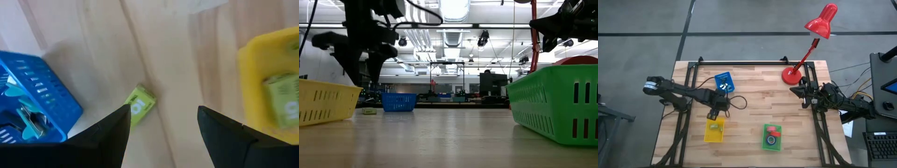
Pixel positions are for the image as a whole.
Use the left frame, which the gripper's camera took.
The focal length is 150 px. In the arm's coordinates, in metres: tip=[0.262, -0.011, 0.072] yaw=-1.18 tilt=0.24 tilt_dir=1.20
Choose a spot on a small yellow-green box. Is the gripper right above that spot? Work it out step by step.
Small yellow-green box: at (282, 101)
Spot straight below the gripper: (171, 86)
Error right in the picture ≈ 0.127 m
Error up in the picture ≈ -0.009 m
Picture right, in the arm's axes = (cos(yaw), sin(yaw)) = (cos(-1.18), sin(-1.18)) = (0.381, -0.925)
Picture up, in the arm's axes = (-sin(yaw), cos(yaw)) = (0.925, 0.381)
Move = error right * picture right + error up * picture up = 0.127 * (0.381, -0.925) + (-0.009) * (0.925, 0.381) = (0.040, -0.121) m
New position = tip + move = (0.262, -0.011) + (0.040, -0.121) = (0.302, -0.132) m
Distance to move = sqrt(0.040^2 + (-0.121)^2) = 0.127 m
Lined up (within 0.02 m)? 0.127 >= 0.02, so no
